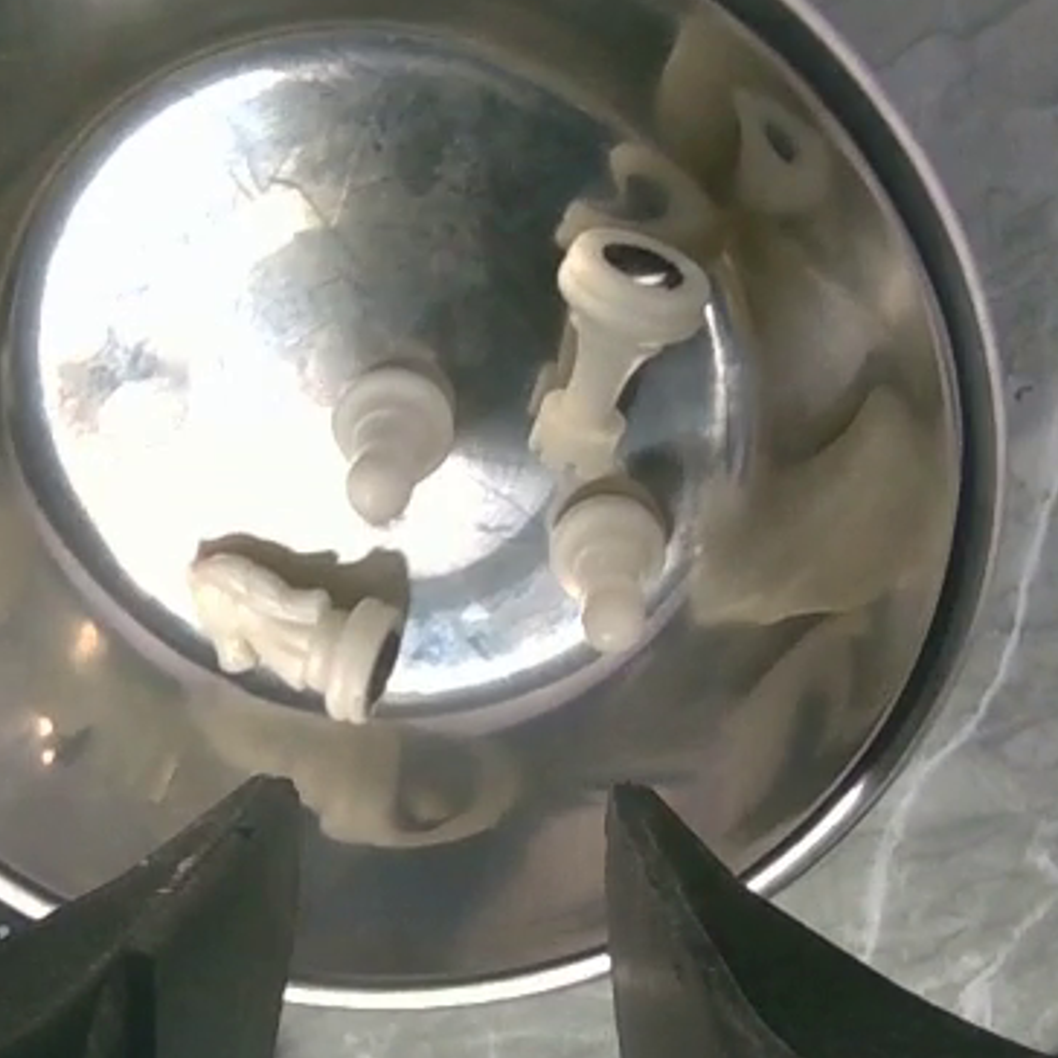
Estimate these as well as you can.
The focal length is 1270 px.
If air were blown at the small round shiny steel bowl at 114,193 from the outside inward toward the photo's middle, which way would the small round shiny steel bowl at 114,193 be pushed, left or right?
right
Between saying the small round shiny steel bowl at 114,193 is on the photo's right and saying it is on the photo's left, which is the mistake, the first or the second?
the first
